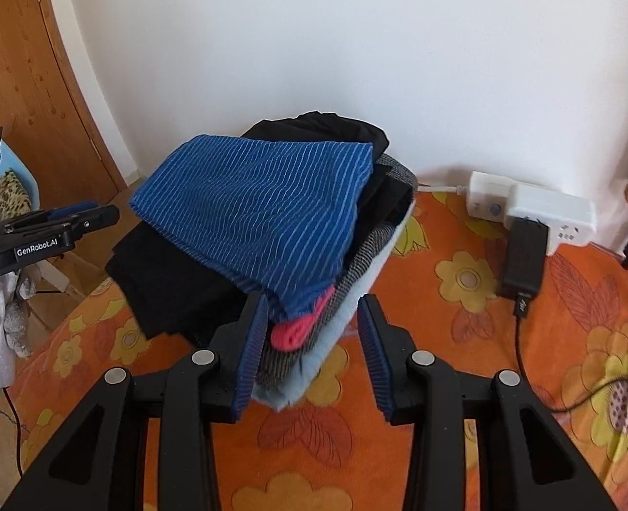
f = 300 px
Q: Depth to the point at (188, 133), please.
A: 0.695 meters
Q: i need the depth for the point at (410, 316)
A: 0.246 meters
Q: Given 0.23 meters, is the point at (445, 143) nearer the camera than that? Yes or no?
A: No
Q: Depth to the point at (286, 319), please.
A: 0.167 meters
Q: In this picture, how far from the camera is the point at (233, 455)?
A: 0.189 meters
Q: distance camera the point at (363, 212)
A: 0.221 meters
